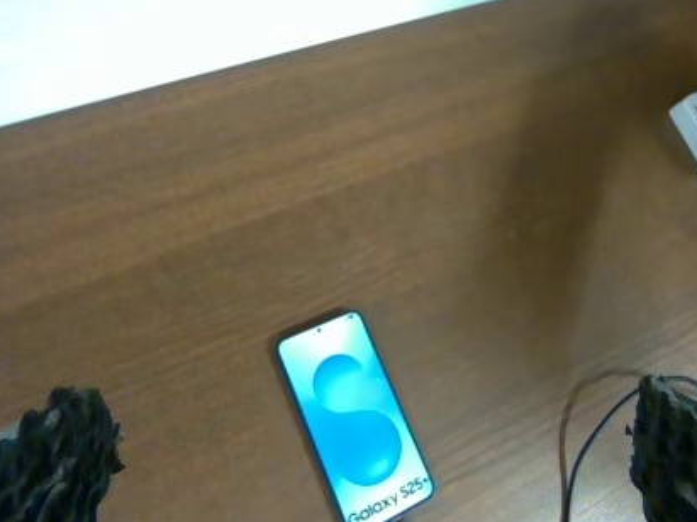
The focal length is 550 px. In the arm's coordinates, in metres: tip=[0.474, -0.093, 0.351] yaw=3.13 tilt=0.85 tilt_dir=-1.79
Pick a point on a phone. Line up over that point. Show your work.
Phone: pixel (351, 414)
Spot straight below the gripper: (266, 430)
Offset right in the image ≈ 0.065 m
Offset up in the image ≈ 0.013 m
Image right, in the arm's axes = (cos(yaw), sin(yaw)) = (cos(3.13), sin(3.13)) = (-1.000, 0.012)
Image up, in the arm's axes = (-sin(yaw), cos(yaw)) = (-0.012, -1.000)
Move = offset right * image right + offset up * image up = 0.065 * (-1.000, 0.012) + 0.013 * (-0.012, -1.000) = (-0.065, -0.012) m
New position = tip + move = (0.474, -0.093) + (-0.065, -0.012) = (0.409, -0.105) m
Length of the move = sqrt((-0.065)^2 + (-0.012)^2) = 0.066 m
Lined up to begin with (within 0.02 m)? 0.066 >= 0.02, so no
